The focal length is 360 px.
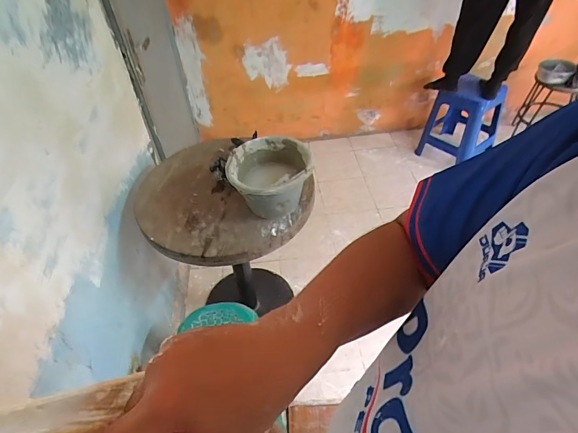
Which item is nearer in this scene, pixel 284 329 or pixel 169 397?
pixel 169 397

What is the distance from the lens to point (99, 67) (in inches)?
45.56

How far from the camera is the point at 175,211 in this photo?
1.20 meters

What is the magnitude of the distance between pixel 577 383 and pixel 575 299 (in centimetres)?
4.0

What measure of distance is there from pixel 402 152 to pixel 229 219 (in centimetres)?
175.7

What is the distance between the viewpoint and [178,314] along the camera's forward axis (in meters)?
1.68

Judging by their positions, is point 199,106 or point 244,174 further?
point 199,106

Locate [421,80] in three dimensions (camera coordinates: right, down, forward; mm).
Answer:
(815, -846, 2291)

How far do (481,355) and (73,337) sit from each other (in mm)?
909

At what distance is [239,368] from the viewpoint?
23.8 centimetres

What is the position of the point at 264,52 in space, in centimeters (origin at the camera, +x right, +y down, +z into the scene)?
(-16.3, -107.9, 237.8)

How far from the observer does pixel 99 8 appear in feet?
3.94

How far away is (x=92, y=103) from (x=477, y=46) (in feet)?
6.29

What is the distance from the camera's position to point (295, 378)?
0.25 m

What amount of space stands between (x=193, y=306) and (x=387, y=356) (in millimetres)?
1568

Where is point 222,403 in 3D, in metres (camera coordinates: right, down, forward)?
(-0.042, 0.117, 0.225)

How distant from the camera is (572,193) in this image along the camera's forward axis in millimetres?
212

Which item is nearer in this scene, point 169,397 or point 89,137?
point 169,397

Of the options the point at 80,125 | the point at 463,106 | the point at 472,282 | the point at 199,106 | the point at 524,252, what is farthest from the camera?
the point at 199,106

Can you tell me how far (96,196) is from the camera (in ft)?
3.42

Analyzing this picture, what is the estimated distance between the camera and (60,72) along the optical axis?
932 mm

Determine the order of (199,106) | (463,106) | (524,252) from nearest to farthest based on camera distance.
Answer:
(524,252) < (463,106) < (199,106)

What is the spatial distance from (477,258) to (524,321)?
0.07 m
